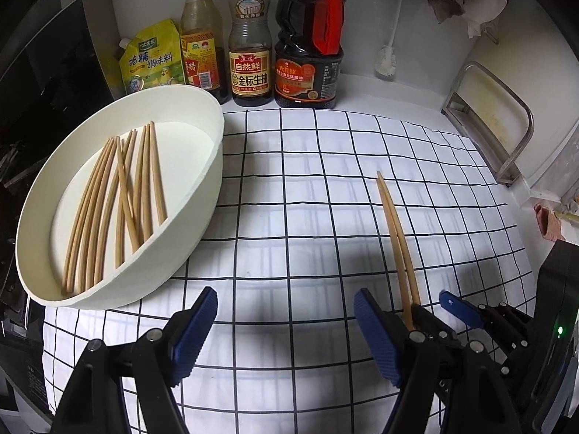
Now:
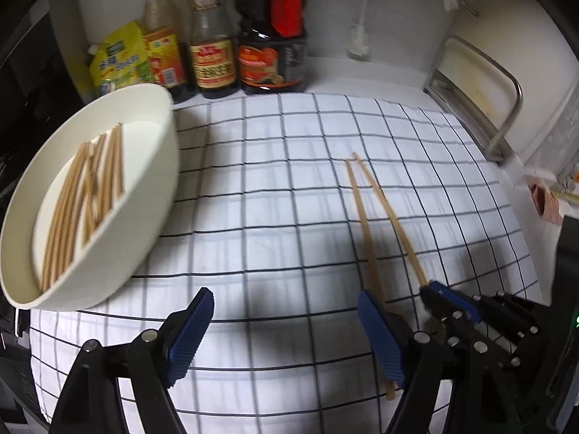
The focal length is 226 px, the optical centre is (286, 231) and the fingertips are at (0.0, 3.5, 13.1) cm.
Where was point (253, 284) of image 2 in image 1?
[296, 290]
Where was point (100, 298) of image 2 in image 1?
[134, 298]
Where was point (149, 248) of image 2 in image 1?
[191, 251]
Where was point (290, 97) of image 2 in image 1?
[324, 113]
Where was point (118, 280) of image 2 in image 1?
[160, 281]
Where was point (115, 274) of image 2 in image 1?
[159, 275]
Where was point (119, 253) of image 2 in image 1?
[169, 254]
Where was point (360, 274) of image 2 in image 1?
[389, 283]
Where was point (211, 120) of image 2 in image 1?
[249, 129]
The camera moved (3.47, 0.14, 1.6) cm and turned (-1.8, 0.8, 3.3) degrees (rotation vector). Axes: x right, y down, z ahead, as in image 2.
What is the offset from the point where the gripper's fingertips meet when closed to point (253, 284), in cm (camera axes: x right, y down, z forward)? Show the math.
Same point in image 1: (296, 290)
Lens distortion: small
Corrected for the turn = (296, 290) rotated by (1.8, -0.8, -3.3) degrees = (296, 282)
Shift in x = 296 - 253 = 43 px
Pixels from centre = 296 - 286 = 10 px
Depth = (focal length * move right - pixels from centre * move ahead) / shift = (226 * 3.47 - 10 * 1.6) / 43 = (784.22 - 16) / 43 = 768.22 / 43 = 17.9 cm
Right of the camera = (x - centre x) * depth / focal length = (253 - 286) * 17.9 / 226 = -2.6 cm
Down from the camera = (y - centre y) * depth / focal length = (284 - 231) * 17.9 / 226 = 4.2 cm
Offset = (right, down, depth) - fingertips = (-2.6, 4.2, 17.9) - (0.0, 3.5, 13.1) = (-2.6, 0.7, 4.8) cm
Would closing now pinch that exact spot? no
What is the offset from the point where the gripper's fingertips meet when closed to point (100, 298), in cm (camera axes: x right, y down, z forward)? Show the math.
Same point in image 1: (134, 298)
Lens distortion: too large to triangulate
Estimated depth: about 13.7 cm
Right of the camera: about -15.7 cm
Down from the camera: about 5.6 cm
Offset = (right, down, depth) - fingertips = (-15.7, 5.6, 13.7) - (0.0, 3.5, 13.1) = (-15.7, 2.1, 0.6) cm
Would closing now pinch that exact spot? no
